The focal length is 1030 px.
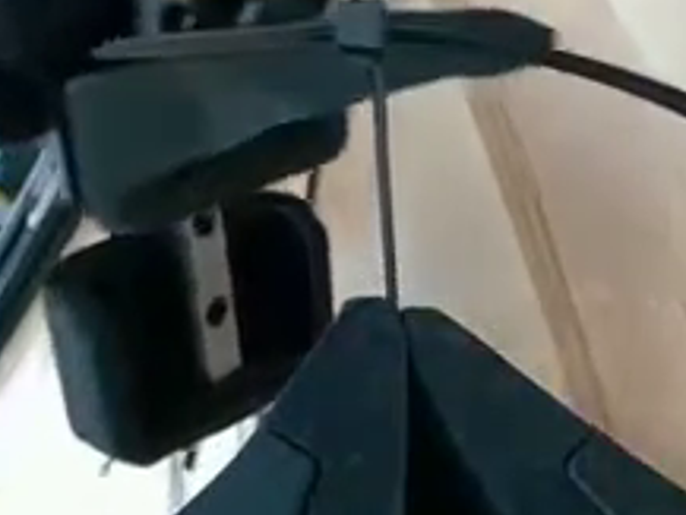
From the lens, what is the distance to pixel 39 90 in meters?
0.16

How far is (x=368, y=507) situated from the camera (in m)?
0.06

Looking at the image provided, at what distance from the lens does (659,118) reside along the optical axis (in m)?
0.14

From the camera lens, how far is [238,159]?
0.15m

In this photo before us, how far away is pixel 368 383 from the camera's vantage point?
0.275 feet

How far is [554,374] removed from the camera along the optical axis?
0.474 feet

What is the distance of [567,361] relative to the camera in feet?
0.47

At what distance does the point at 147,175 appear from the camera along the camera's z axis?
6.20 inches

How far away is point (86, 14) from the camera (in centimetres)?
15.3
